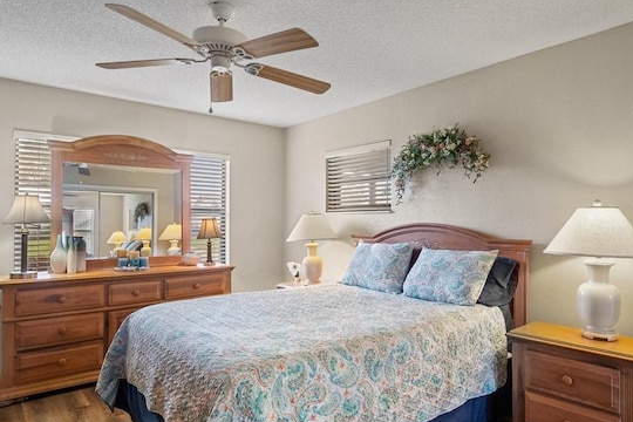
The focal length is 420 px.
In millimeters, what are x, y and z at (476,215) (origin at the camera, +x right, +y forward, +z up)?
(1269, 3273, -33)

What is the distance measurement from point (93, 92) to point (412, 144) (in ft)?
9.67

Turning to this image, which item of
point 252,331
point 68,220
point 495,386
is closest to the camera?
point 252,331

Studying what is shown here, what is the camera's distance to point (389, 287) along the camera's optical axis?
128 inches

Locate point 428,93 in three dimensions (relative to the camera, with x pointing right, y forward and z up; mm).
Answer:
(987, 3669, 1035)

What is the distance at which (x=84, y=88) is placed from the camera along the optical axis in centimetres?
389

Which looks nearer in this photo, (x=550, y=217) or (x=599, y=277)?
(x=599, y=277)

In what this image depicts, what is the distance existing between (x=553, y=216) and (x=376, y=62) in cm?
169

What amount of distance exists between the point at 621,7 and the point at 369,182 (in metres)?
2.43

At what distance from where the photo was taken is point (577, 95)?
271cm

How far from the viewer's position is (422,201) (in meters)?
3.69

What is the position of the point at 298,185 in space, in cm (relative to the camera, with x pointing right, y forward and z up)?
(-22, 519, 31)

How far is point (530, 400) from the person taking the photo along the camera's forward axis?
2352 mm

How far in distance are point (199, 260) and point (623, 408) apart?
12.6 feet

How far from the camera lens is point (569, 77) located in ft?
9.02

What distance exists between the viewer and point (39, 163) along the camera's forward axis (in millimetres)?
3816

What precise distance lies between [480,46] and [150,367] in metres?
2.82

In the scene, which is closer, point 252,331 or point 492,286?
point 252,331

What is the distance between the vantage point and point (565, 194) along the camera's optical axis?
2.75 metres

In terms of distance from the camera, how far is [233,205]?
16.4 feet

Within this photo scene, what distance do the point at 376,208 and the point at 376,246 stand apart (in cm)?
65

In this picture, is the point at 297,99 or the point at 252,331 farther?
the point at 297,99

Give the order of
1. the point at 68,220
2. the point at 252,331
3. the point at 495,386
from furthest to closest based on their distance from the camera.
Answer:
the point at 68,220
the point at 495,386
the point at 252,331
